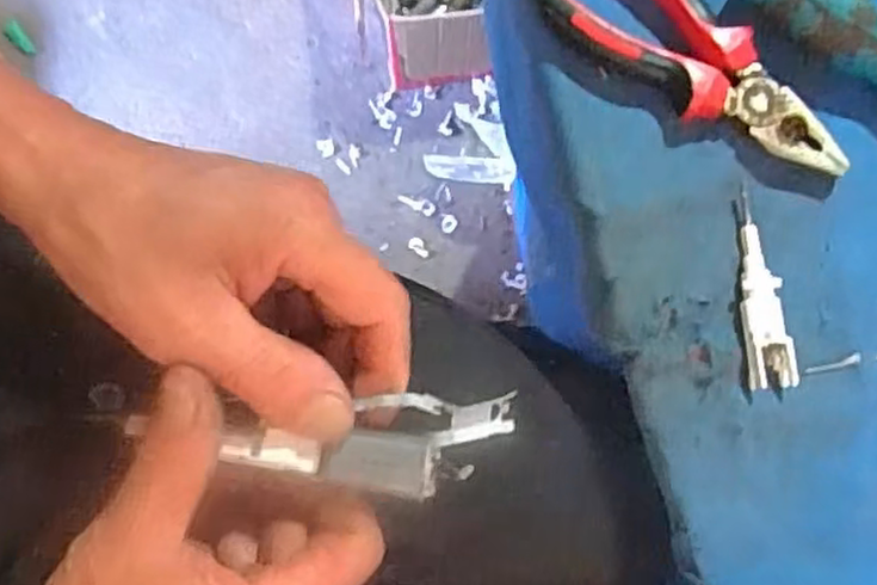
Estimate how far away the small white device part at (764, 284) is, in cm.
35.7
